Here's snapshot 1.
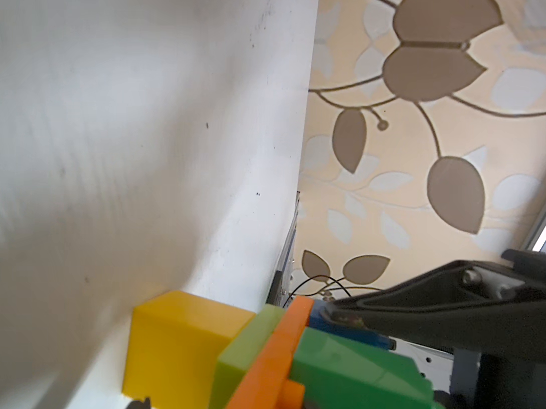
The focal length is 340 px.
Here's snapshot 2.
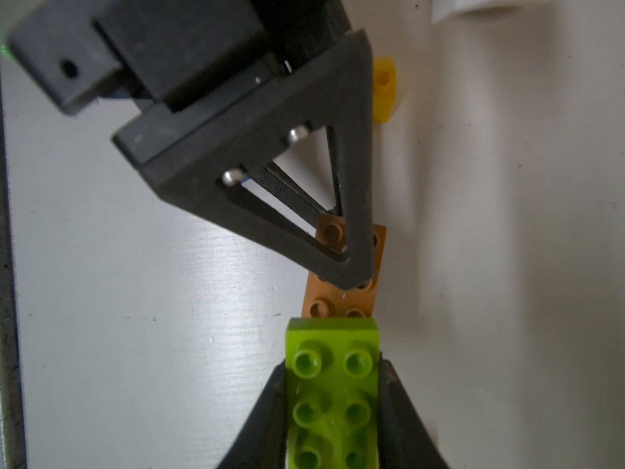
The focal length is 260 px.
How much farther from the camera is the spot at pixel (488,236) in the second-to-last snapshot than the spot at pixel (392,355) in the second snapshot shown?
49.9 centimetres

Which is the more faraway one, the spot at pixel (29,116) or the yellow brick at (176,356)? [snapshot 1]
The yellow brick at (176,356)

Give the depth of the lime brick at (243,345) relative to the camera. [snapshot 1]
Around 10.6 centimetres

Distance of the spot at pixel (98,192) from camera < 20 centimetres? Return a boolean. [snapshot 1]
True

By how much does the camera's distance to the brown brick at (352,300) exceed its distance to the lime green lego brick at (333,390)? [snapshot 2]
Around 2.8 centimetres

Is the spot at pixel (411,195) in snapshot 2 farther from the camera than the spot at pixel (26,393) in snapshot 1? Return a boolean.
True

